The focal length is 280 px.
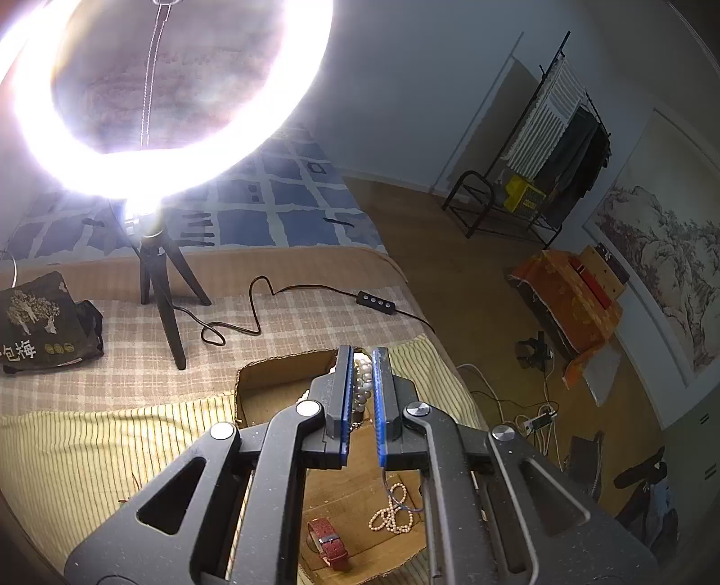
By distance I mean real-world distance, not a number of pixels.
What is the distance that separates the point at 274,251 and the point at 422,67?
1539 millimetres

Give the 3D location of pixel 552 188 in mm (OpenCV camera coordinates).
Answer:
(1556, -774, 1762)

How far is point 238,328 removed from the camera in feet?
1.19

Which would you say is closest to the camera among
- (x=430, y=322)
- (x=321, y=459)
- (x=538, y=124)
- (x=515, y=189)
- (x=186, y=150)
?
(x=321, y=459)

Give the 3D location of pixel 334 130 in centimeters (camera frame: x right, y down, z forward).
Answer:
(-15.4, -89.6, 144.3)

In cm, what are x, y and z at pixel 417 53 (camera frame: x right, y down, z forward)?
(32.9, -133.7, 116.9)

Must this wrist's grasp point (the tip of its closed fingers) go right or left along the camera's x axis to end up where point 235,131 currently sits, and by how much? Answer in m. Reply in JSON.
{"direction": "left", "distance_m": 0.097}

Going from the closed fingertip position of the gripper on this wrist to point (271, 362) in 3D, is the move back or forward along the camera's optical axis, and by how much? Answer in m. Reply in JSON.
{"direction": "forward", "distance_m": 0.156}

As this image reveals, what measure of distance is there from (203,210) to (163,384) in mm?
404

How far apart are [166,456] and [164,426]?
36 mm

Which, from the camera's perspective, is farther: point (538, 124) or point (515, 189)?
point (515, 189)

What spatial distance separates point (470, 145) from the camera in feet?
6.02

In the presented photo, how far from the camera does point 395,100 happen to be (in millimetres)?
1400

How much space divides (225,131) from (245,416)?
295 mm

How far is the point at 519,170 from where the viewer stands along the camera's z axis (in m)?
1.62

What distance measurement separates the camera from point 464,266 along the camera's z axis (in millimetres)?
1466

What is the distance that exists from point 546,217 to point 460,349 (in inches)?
73.77

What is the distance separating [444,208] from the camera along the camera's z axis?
75.45 inches

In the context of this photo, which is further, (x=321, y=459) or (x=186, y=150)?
(x=186, y=150)

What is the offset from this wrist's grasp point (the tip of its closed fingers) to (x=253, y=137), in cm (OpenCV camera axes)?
(-8.5, -15.2, 5.8)

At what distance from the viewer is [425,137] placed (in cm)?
167.8

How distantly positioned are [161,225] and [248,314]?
0.20 meters

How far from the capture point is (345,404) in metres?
0.08

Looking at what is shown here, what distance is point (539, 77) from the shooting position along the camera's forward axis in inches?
56.14

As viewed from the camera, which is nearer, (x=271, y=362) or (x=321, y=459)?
(x=321, y=459)

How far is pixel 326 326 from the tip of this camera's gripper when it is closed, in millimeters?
303

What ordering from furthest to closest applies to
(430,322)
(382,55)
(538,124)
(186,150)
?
(538,124) → (382,55) → (430,322) → (186,150)
